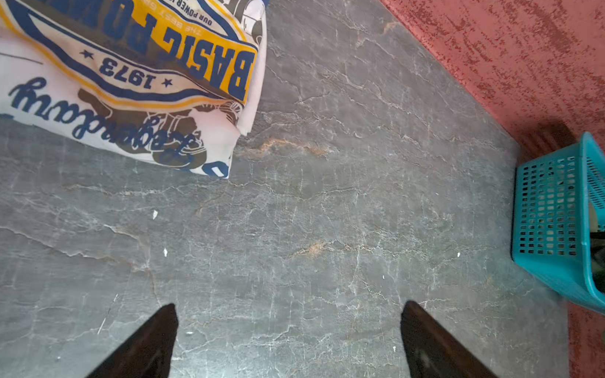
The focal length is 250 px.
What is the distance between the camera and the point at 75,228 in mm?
166

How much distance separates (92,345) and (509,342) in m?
0.609

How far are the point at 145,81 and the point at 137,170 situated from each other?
0.063m

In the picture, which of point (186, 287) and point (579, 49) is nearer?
point (186, 287)

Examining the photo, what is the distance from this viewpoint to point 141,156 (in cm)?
16.5

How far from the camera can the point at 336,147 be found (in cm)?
29.6

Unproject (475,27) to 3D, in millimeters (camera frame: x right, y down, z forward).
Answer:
(270, -237, 392)

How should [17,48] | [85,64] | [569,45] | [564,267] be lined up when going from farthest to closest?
[564,267], [569,45], [85,64], [17,48]

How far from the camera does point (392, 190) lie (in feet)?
1.125

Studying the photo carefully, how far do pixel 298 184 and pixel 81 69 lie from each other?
19.1 cm

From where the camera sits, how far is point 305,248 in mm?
263

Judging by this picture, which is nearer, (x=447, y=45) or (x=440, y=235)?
(x=440, y=235)

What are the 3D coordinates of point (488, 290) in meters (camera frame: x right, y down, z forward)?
(0.315, 0.160, 0.451)

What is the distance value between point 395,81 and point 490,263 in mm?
346

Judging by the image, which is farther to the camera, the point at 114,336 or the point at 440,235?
the point at 440,235

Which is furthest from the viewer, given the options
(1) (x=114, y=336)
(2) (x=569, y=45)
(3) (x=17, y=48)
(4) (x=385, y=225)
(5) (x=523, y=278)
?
(5) (x=523, y=278)

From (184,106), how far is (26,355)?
0.176 meters

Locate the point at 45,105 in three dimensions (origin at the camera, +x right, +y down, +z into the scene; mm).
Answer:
(-150, -46, 135)

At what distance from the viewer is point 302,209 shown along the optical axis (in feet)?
0.869

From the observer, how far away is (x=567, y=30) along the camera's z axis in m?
0.363

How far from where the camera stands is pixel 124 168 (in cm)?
18.3

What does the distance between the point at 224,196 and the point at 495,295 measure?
0.500 metres

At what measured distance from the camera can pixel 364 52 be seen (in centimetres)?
33.6
